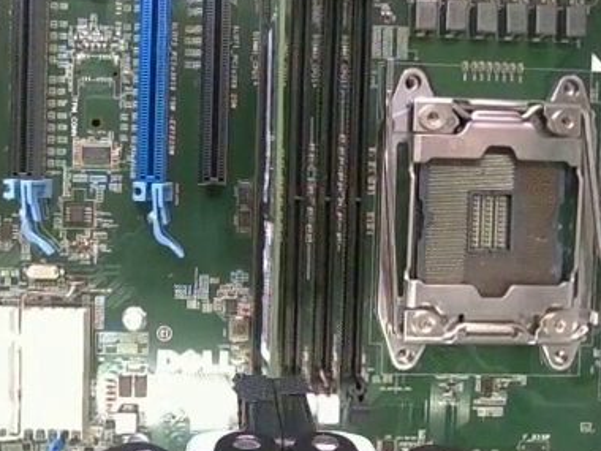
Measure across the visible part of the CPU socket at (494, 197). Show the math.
Actual size ≈ 8.3 cm
Opposite edges: (494, 100), (494, 344)
Apparent size = 344 − 100 = 244 px
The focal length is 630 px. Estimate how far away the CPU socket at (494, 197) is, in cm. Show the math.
Distance = focal length × actual size ÷ apparent size = 630 × 8.3 ÷ 244 = 21.4 cm
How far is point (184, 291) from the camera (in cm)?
21.2
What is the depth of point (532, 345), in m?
0.218
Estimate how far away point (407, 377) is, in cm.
21.6
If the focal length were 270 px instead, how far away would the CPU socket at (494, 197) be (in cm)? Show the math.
Distance = focal length × actual size ÷ apparent size = 270 × 8.3 ÷ 244 = 9.2 cm
